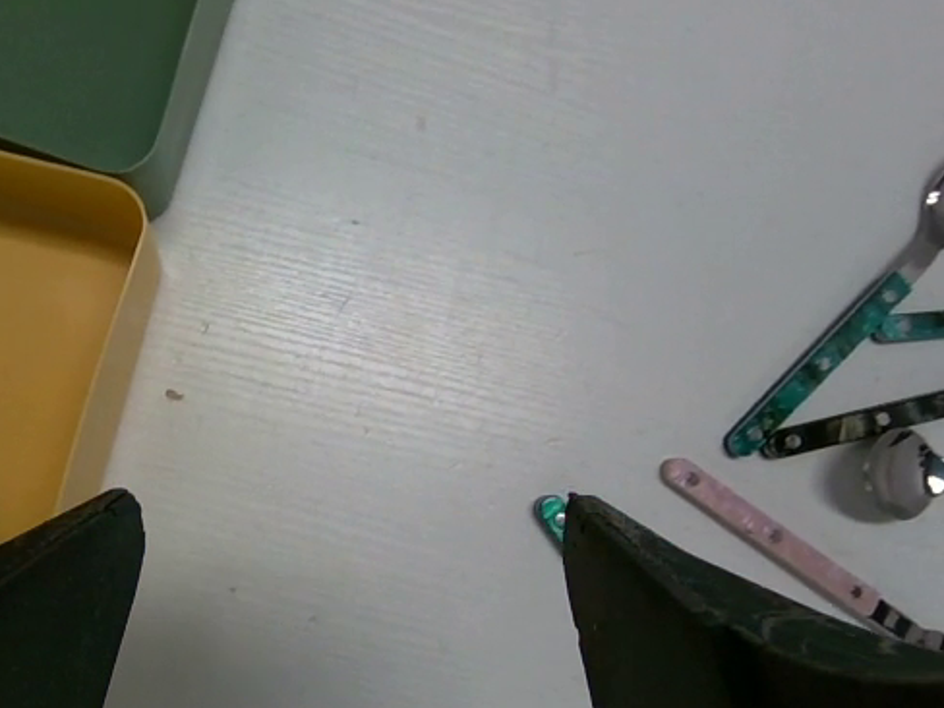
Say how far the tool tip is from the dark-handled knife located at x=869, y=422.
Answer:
It measures 29.7 cm.
